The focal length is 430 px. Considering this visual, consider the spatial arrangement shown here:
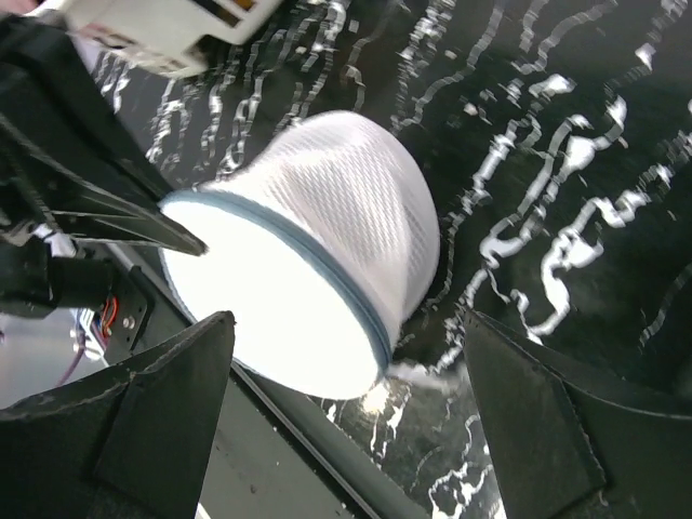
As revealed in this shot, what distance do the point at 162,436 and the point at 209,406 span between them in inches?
1.14

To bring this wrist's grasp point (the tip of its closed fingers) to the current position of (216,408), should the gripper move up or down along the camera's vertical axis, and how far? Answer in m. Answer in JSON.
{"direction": "down", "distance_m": 0.025}

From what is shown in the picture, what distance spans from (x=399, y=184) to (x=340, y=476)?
235 mm

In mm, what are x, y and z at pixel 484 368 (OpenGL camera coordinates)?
(40, -31, -124)

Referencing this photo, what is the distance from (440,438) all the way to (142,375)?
24.3 cm

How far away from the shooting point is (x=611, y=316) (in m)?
0.238

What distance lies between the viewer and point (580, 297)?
0.814 feet

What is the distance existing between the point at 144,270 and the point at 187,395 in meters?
0.449

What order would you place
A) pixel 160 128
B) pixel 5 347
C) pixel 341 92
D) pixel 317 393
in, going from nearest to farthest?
1. pixel 317 393
2. pixel 341 92
3. pixel 160 128
4. pixel 5 347

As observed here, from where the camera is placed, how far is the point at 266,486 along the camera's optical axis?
0.360m

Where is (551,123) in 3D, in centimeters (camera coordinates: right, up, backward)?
(12.8, 8.9, -26.7)

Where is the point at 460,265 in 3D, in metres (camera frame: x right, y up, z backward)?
(0.075, -0.001, -0.290)

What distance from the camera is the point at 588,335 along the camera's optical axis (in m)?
0.243

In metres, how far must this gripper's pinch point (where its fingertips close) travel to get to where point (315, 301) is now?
0.063

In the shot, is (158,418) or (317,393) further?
(317,393)

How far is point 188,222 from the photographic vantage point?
221 mm

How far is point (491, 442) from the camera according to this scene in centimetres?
12.0

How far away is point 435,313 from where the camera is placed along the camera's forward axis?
0.973ft

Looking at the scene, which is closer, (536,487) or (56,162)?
(536,487)

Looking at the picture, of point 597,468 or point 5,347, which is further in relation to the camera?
point 5,347

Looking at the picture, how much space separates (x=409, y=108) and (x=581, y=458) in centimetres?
29.6

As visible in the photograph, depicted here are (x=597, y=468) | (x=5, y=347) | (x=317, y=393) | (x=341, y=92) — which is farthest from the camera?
(x=5, y=347)

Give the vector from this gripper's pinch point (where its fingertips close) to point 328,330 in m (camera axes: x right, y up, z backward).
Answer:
(-0.010, -0.015, -0.073)

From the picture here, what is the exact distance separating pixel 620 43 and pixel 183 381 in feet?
0.973

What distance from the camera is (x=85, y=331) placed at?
0.560m

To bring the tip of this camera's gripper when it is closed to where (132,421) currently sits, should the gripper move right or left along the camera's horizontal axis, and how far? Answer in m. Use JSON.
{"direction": "left", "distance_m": 0.040}

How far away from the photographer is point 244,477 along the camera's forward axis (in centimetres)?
37.4
